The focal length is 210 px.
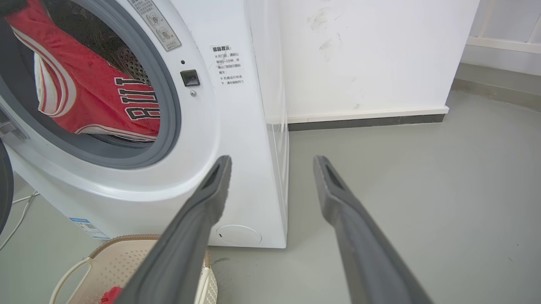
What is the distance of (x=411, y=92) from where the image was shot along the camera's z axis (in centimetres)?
84.3

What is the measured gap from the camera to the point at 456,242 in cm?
51.6

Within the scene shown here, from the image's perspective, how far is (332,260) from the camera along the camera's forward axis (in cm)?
53.3

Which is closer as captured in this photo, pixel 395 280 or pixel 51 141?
pixel 395 280

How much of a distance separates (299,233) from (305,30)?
70.1 cm

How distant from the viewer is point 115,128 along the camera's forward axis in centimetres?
38.2

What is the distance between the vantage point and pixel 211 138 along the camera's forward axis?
1.155 feet

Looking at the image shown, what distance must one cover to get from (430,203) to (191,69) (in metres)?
0.735

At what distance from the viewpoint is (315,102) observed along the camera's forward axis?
926 millimetres

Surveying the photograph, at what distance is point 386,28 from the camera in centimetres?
71.5

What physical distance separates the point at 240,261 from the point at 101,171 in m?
0.409

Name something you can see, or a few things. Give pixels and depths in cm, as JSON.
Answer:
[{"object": "white wall", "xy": [363, 55], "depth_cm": 78.0}, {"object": "dark skirting strip", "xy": [367, 121], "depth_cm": 94.8}]

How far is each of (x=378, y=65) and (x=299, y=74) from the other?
0.309m

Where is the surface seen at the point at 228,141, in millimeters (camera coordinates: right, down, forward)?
(-68, -14, 334)

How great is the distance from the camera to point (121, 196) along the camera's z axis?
471 millimetres

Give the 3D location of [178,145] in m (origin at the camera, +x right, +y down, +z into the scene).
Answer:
(-0.168, -0.009, 0.378)

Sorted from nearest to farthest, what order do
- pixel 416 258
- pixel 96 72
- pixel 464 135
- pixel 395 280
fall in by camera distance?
pixel 395 280, pixel 96 72, pixel 416 258, pixel 464 135

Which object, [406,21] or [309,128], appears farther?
[309,128]
